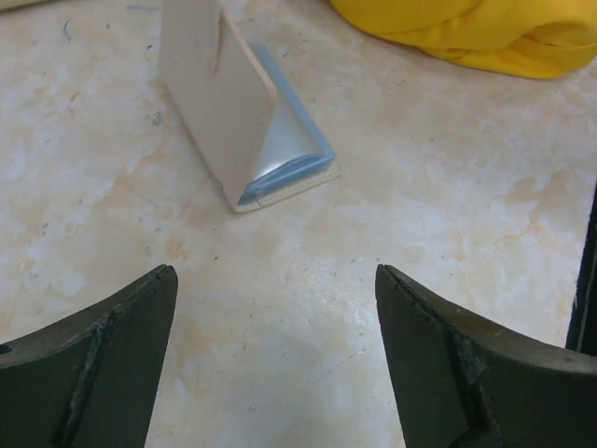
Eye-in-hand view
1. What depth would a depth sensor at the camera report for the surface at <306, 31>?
0.294 m
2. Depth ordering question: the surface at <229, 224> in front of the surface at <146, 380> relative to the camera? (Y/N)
N
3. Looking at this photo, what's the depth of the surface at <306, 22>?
0.297 m
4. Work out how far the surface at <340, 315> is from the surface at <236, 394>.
0.065 m
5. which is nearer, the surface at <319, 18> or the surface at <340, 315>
The surface at <340, 315>
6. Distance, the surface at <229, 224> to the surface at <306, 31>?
0.163 m
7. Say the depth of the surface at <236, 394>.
0.189 m
